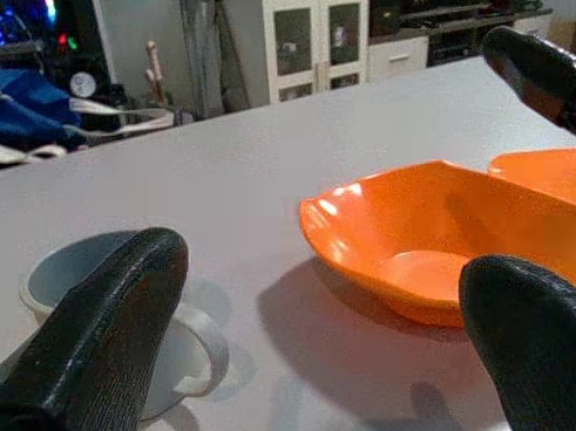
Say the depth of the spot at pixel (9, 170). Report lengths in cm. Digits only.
63.6
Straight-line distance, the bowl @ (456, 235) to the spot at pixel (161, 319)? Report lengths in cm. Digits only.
32.9
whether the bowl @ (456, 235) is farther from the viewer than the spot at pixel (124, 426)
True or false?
True.
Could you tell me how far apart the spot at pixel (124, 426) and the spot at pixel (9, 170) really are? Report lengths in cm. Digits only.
66.7
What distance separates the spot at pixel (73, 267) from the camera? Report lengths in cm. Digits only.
27.4
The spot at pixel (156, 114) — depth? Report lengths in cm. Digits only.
86.7
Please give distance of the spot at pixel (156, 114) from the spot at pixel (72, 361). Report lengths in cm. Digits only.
85.8
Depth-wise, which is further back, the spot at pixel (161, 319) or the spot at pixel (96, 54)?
spot at pixel (96, 54)
